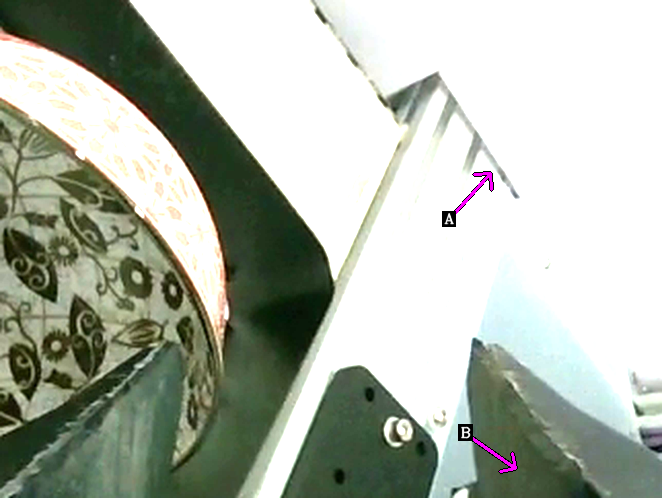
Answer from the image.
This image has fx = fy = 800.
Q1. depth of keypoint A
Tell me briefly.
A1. Depth: 48.1 centimetres.

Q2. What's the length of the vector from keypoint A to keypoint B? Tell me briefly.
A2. They're about 38.8 centimetres apart.

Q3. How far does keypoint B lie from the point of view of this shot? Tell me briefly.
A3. The camera is 10.8 centimetres from keypoint B.

